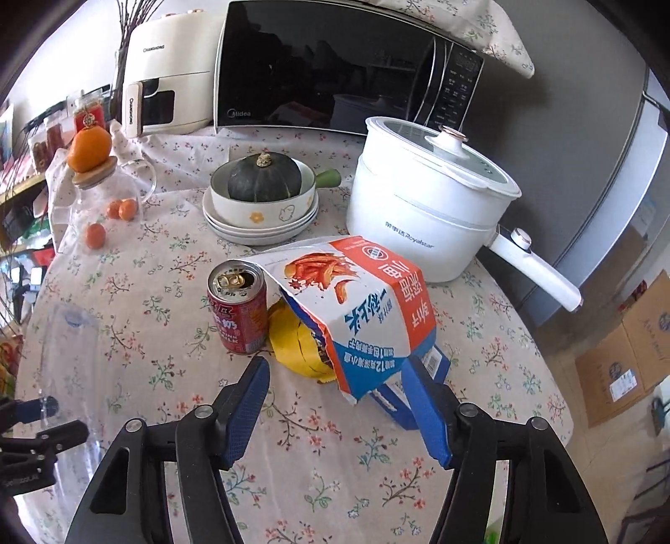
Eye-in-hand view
Q1. Of the two, the point at x=411, y=115 and the point at x=281, y=201, which is closest to the camera?
A1. The point at x=281, y=201 is closer to the camera.

Q2. depth from camera for the point at x=343, y=364
Give it in m.
A2. It's about 0.152 meters away.

Q3. Less than 0.19 meters from the camera: is that where the point at x=344, y=204 is?
A3. no

Q4. What's the 3D distance the point at x=250, y=454 to the point at x=555, y=297 (m)?
A4. My estimate is 0.462 meters.

Q5. How much further from the camera does the point at x=555, y=297 appear to be than the point at x=313, y=452 (m)?
A5. Close to 0.109 meters.

Q6. How far apart, point to point, are the point at x=281, y=201 and the point at x=313, y=452 (m)?
A6. Straight line: 0.273 meters.

Q7. what is distance of the point at x=250, y=454 to the camera
Give it in m.
A7. 0.183 meters from the camera.

